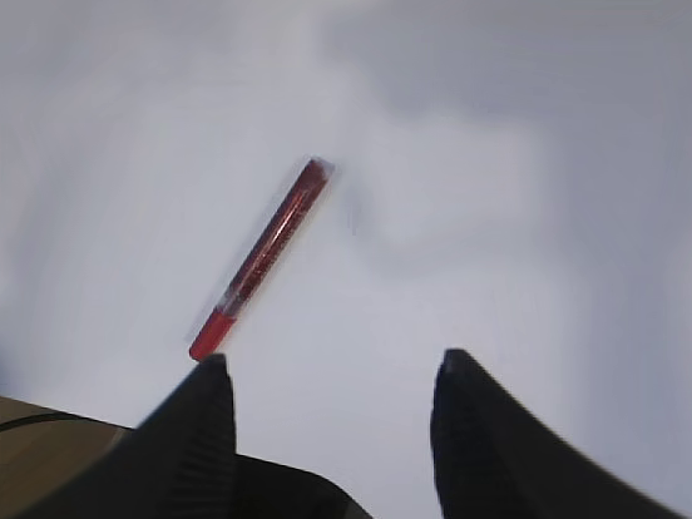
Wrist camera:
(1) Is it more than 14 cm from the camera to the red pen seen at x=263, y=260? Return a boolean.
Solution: True
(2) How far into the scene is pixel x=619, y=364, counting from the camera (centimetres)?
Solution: 31 cm.
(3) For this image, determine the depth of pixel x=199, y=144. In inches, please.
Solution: 13 in.
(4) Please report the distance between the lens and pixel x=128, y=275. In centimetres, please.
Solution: 36 cm.
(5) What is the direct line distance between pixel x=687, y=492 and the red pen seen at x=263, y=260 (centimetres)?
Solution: 24 cm.
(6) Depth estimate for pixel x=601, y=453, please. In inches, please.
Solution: 13 in.
